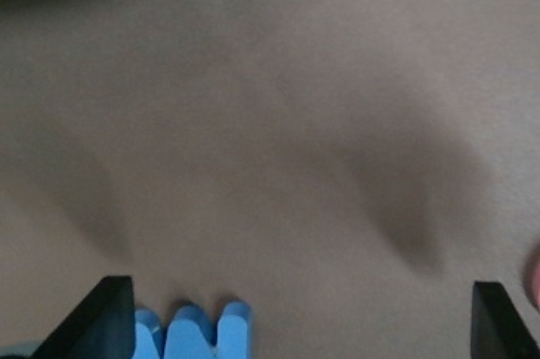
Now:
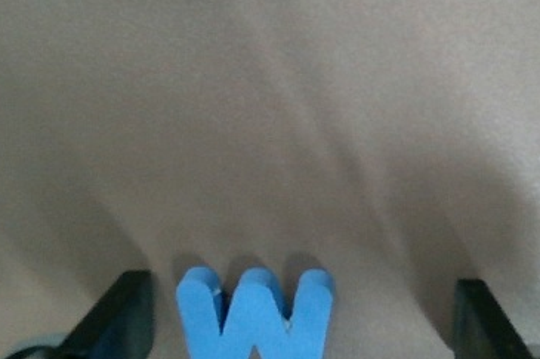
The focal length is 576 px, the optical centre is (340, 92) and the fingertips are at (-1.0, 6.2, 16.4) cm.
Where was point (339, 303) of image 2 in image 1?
[257, 327]
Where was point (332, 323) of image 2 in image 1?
[251, 344]
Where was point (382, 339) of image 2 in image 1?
[298, 352]
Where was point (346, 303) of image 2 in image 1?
[264, 326]
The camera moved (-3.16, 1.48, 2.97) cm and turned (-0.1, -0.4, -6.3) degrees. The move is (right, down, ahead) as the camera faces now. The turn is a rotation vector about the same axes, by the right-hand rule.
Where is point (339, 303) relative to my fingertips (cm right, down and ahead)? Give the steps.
Same point in image 1: (257, 327)
Lens distortion: small
Without the rotation = (257, 327) rotated by (0.1, 0.4, 6.3) degrees = (236, 315)
Parallax in x = 236 - 339 = -103 px
Pixels from centre = 236 - 340 = -104 px
Depth = (focal length * move right - pixels from centre * move ahead) / parallax = (576 * (-3.16) - (-104) * 2.97) / (-103) = (-1820.16 - (-308.88)) / (-103) = -1511.28 / (-103) = 14.7 cm
Right of the camera = (x - centre x) * depth / focal length = (339 - 340) * 14.7 / 576 = 0.0 cm
Down from the camera = (y - centre y) * depth / focal length = (303 - 92) * 14.7 / 576 = 5.4 cm
Offset = (right, down, depth) - fingertips = (0.0, 5.4, 14.7) - (-1.0, 6.2, 16.4) = (1.0, -0.8, -1.7) cm
Would the fingertips close on that exact spot? yes
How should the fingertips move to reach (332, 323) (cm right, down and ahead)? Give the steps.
Same point in image 1: (251, 344)
Lens distortion: small
Without the rotation = (251, 344) rotated by (0.1, 0.4, 6.3) degrees = (228, 331)
Parallax in x = 228 - 332 = -104 px
Pixels from centre = 228 - 340 = -112 px
Depth = (focal length * move right - pixels from centre * move ahead) / parallax = (576 * (-3.16) - (-112) * 2.97) / (-104) = (-1820.16 - (-332.64)) / (-104) = -1487.52 / (-104) = 14.3 cm
Right of the camera = (x - centre x) * depth / focal length = (332 - 340) * 14.3 / 576 = -0.2 cm
Down from the camera = (y - centre y) * depth / focal length = (323 - 92) * 14.3 / 576 = 5.7 cm
Offset = (right, down, depth) - fingertips = (-0.2, 5.7, 14.3) - (-1.0, 6.2, 16.4) = (0.8, -0.5, -2.1) cm
Would the fingertips close on that exact spot? yes
